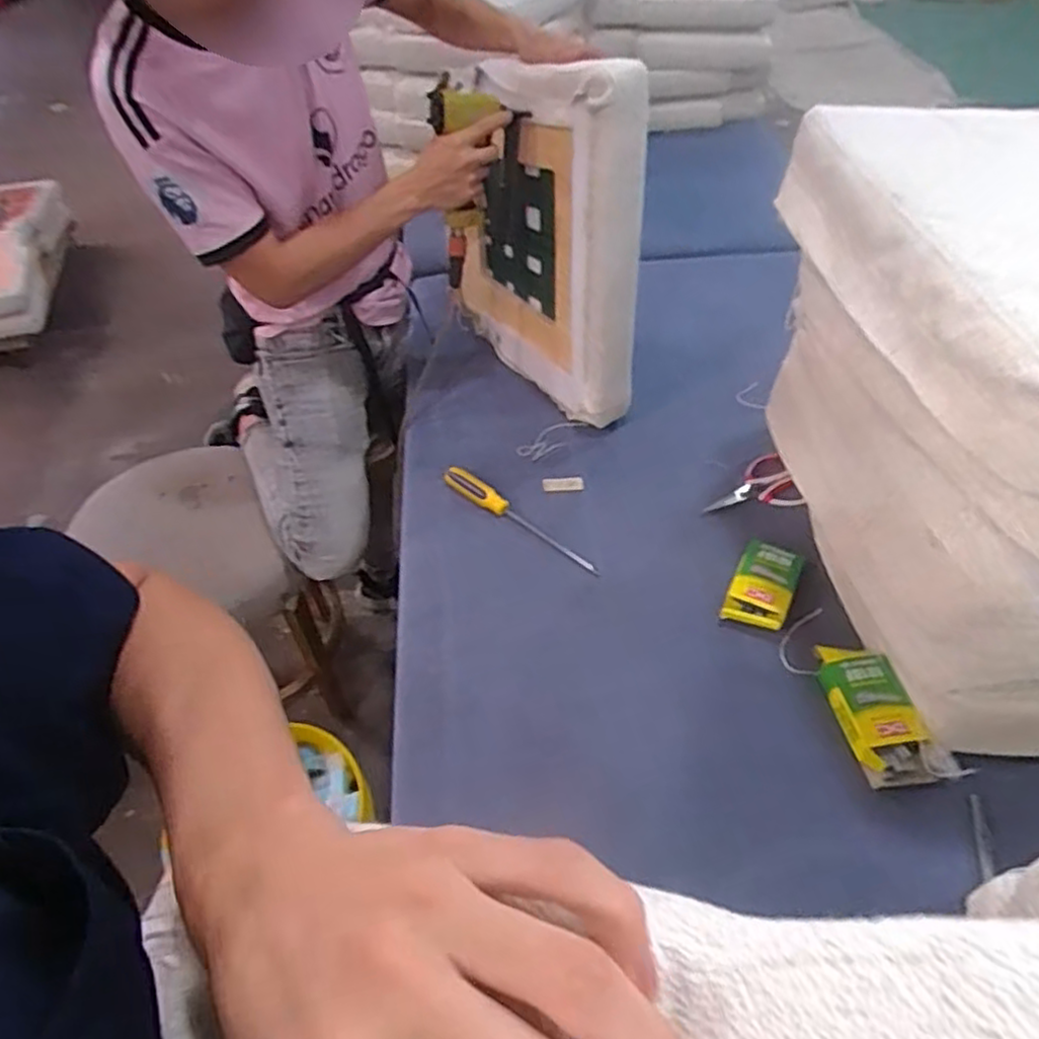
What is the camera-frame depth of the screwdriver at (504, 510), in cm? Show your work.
Edges: (444, 473), (599, 572)
Real size parallel to the image plane ≈ 26.9 cm
Size in the image = √((599 − 444)² + (572 − 473)²) = 184 px
Focal length ≈ 730 px
Depth = focal length × real size / size in the image = 730 × 26.9 / 184 = 106.7 cm
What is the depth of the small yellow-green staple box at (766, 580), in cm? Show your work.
Edges: (775, 545), (749, 626)
Real size parallel to the image plane ≈ 11.2 cm
Size in the image = √((775 − 749)² + (626 − 545)²) = 85 px
Depth = focal length × real size / size in the image = 730 × 11.2 / 85 = 96.2 cm
